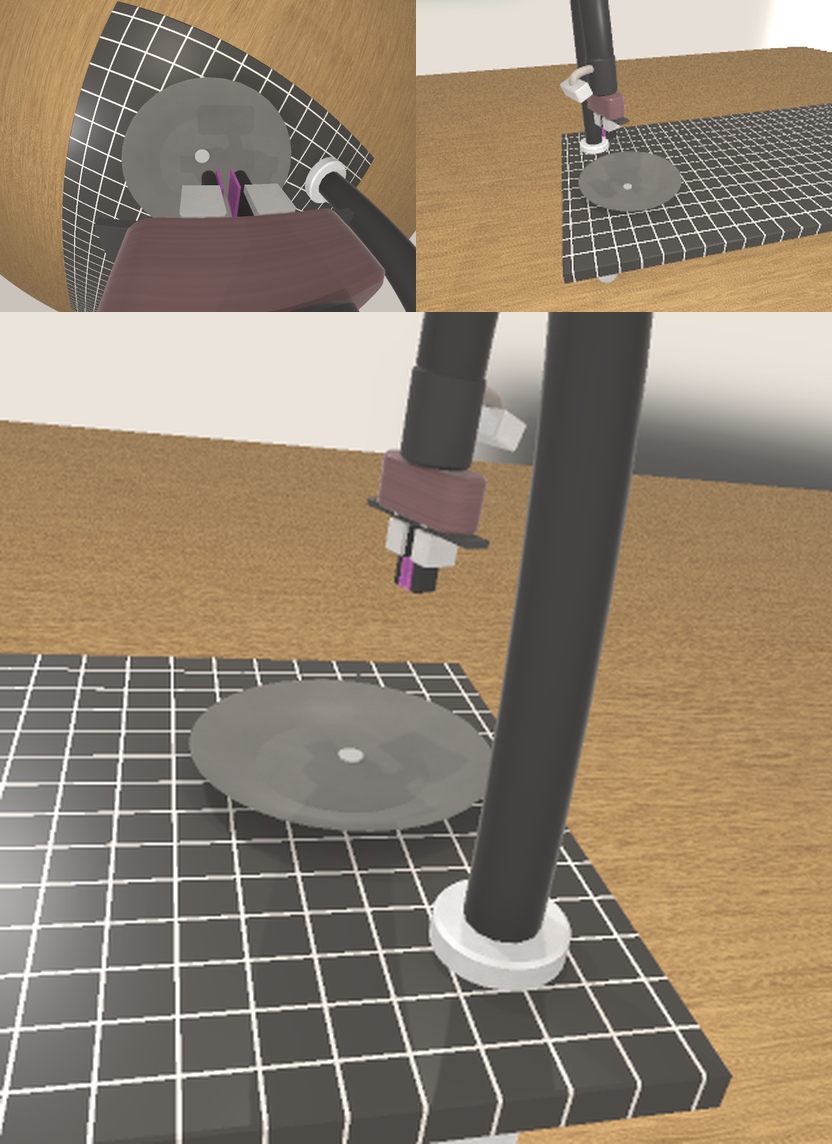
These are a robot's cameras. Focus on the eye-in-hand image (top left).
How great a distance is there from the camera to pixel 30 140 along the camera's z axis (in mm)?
822

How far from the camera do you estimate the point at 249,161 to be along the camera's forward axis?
0.946 feet

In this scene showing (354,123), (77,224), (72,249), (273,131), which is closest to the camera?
(273,131)

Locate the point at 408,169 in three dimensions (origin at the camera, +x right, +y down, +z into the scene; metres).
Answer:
(2.072, 0.134, 1.189)

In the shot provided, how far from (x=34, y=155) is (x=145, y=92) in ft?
3.94

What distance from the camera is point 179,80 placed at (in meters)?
0.24

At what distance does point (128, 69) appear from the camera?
225mm

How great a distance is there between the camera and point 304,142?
0.947 ft

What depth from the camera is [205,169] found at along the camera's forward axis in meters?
0.29

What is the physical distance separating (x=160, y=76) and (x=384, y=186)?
1.99m

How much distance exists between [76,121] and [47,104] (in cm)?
88.5

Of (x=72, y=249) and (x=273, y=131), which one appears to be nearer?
(x=273, y=131)

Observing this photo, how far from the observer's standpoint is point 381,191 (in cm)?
122.6

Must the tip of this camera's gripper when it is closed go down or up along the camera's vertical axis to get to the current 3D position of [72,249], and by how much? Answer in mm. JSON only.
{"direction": "down", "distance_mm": 218}

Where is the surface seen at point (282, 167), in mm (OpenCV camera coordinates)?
(115, 17, 280)

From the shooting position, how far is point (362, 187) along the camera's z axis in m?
1.17

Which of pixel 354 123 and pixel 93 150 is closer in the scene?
pixel 93 150

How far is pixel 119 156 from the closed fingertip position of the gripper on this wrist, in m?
0.21

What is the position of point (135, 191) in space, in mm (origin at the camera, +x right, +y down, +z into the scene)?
(-110, 55, 275)

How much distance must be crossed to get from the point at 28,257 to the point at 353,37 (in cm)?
352.4

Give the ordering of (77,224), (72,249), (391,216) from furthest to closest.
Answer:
(391,216) → (72,249) → (77,224)

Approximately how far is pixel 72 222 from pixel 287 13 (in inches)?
45.18

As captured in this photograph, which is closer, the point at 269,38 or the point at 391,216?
the point at 269,38

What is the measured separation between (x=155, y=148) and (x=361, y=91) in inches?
49.57

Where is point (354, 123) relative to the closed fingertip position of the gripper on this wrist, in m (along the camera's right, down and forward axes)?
(0.917, -0.224, 0.823)

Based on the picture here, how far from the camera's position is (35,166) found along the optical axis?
89.0 centimetres

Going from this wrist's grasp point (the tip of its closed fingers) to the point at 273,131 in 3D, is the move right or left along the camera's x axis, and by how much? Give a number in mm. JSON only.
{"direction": "right", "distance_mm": 83}
